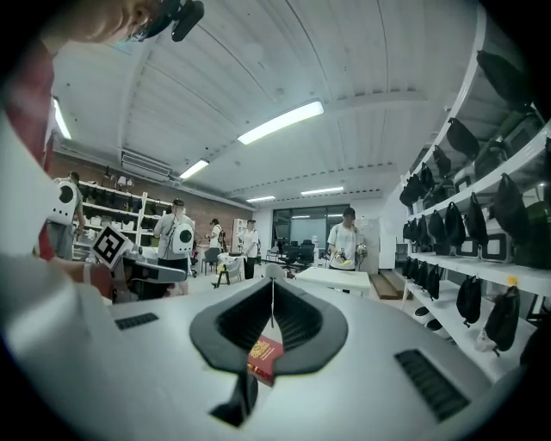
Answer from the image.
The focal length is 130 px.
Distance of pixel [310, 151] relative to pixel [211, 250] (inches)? 132.7 in.
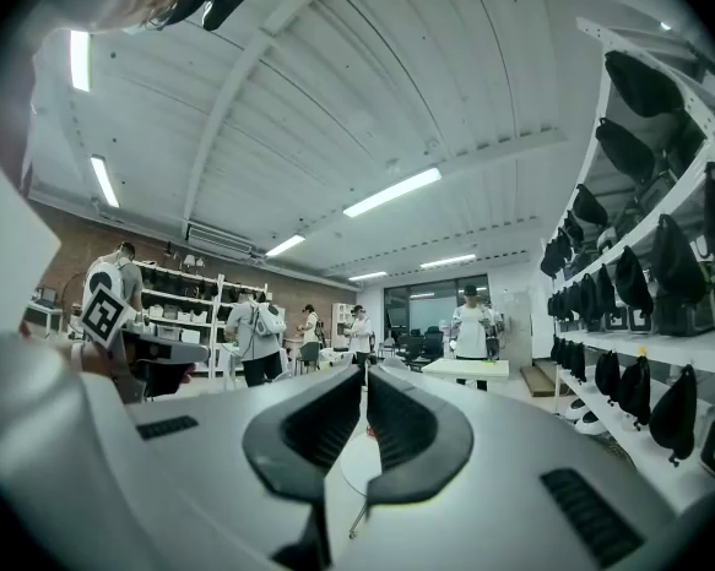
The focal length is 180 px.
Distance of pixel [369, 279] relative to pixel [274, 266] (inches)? 105.4 in.
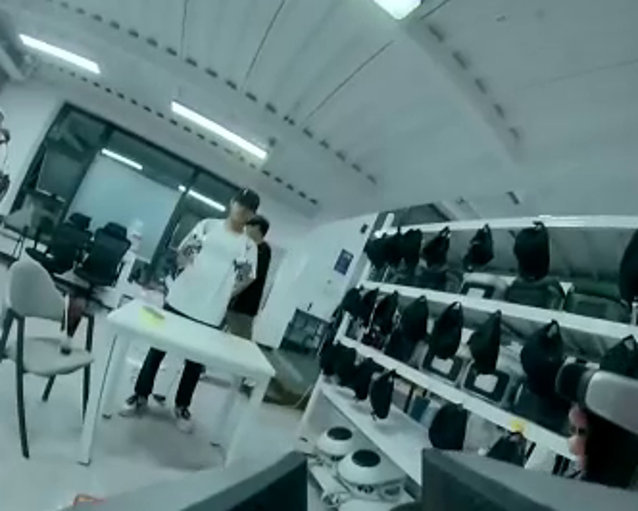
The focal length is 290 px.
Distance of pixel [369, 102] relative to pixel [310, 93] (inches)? 23.0 in.
